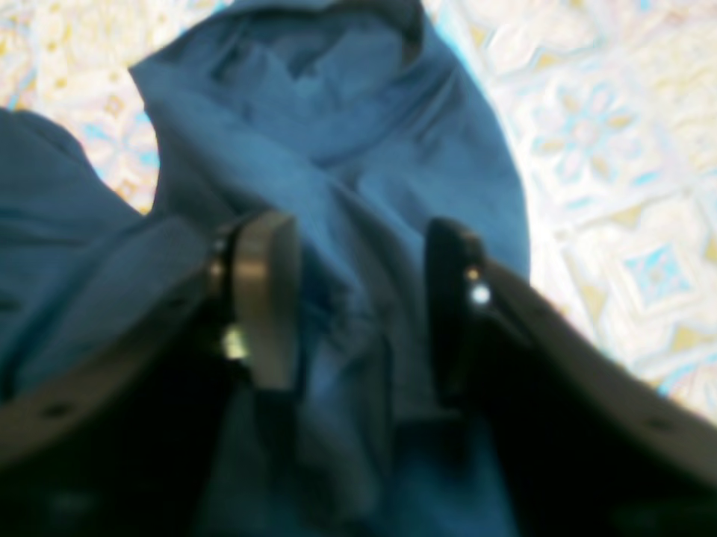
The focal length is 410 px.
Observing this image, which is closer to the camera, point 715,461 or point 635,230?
point 715,461

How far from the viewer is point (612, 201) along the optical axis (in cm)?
22.8

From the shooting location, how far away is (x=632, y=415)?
55mm

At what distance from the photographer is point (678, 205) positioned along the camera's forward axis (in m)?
0.226

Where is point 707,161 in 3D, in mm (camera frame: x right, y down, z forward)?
(199, -61, 233)

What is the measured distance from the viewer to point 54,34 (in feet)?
0.882

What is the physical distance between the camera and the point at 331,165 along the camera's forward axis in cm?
20.4

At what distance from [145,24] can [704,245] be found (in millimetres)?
364

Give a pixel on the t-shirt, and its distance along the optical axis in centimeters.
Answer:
(340, 150), 20.7 centimeters

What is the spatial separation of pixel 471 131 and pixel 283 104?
10.0 cm

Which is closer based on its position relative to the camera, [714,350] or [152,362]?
[152,362]

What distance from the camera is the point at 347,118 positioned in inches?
8.39

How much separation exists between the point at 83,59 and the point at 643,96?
35.2 cm

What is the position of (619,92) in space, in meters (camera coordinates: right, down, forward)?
(0.157, -0.106, 0.247)

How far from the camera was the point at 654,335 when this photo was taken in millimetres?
208

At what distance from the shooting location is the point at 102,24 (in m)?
0.270

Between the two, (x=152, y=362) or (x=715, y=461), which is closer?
(x=715, y=461)

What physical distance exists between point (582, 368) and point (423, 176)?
0.149 m
